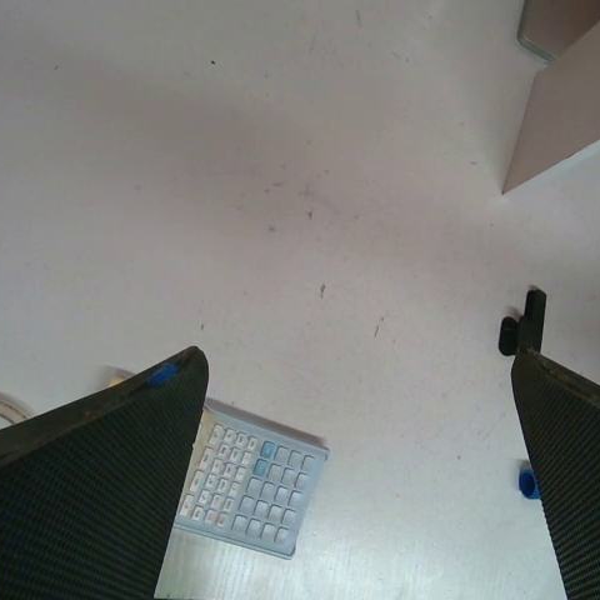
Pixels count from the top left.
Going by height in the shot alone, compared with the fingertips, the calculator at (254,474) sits lower.
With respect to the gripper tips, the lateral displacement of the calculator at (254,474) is 7.6 cm to the left.
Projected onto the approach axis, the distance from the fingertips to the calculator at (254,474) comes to 4.6 cm.
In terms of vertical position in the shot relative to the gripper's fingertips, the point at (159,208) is further up.
